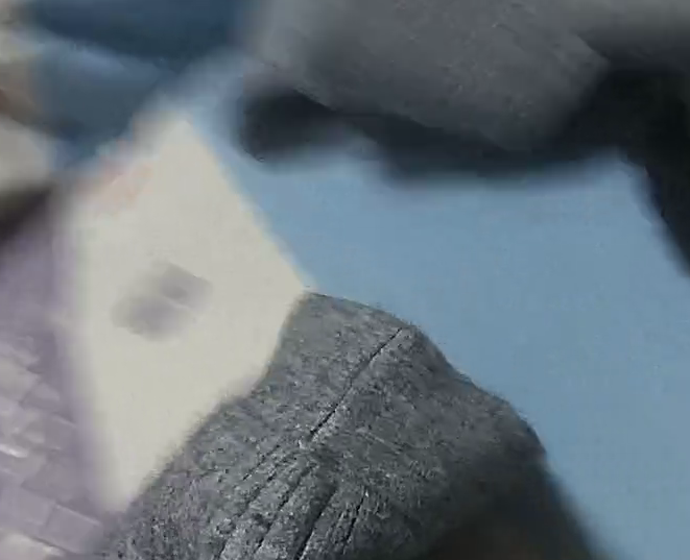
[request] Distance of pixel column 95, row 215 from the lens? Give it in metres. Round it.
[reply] 0.45
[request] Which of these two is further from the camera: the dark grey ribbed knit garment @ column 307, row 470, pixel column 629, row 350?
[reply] pixel column 629, row 350
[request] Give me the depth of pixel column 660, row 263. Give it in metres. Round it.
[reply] 0.23
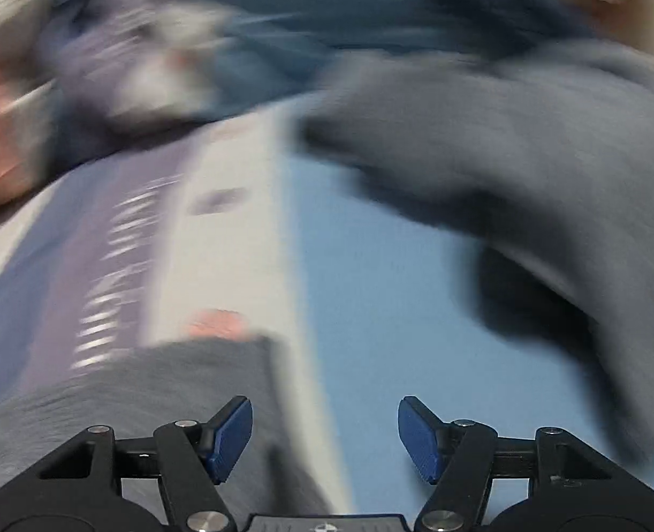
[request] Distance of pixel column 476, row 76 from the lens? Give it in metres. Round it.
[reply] 0.22
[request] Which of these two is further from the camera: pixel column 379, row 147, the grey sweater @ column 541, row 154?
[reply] pixel column 379, row 147
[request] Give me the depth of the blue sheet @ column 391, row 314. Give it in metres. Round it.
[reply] 0.24
